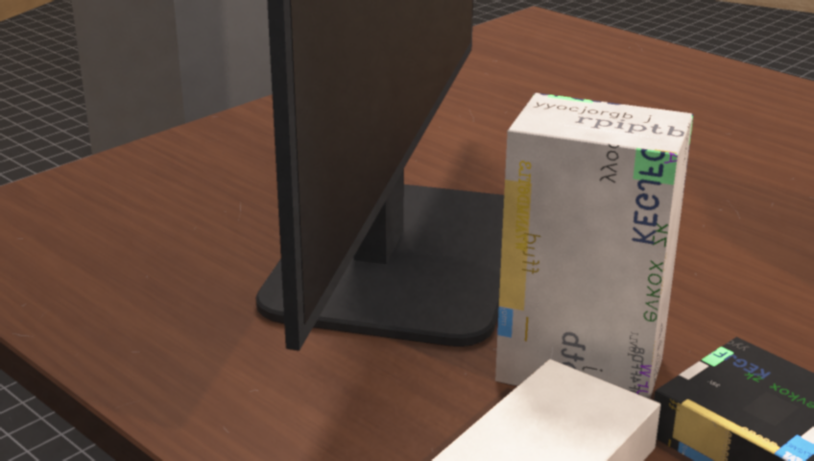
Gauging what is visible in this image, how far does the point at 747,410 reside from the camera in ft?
2.174

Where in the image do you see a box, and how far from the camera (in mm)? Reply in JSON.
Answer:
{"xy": [589, 238], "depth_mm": 676}

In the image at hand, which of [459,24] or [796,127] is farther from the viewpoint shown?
[796,127]

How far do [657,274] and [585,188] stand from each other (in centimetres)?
6.5

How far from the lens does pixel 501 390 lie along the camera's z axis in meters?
0.737

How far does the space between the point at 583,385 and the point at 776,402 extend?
110 mm

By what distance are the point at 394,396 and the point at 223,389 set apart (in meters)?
0.108

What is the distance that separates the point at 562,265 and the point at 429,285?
0.529ft

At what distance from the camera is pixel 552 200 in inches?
26.50

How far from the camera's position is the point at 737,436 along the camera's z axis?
64.5cm

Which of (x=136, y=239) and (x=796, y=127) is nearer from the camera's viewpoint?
(x=136, y=239)

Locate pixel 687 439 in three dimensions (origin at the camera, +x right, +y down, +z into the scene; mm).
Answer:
(162, 121, 674)

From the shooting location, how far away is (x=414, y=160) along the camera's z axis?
41.11 inches

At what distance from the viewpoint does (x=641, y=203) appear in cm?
65.4

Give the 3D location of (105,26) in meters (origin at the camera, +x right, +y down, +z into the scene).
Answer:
(-0.401, -0.271, 1.547)

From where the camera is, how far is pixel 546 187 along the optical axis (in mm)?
671

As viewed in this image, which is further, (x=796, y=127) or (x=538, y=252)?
(x=796, y=127)

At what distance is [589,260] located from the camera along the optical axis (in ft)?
2.238
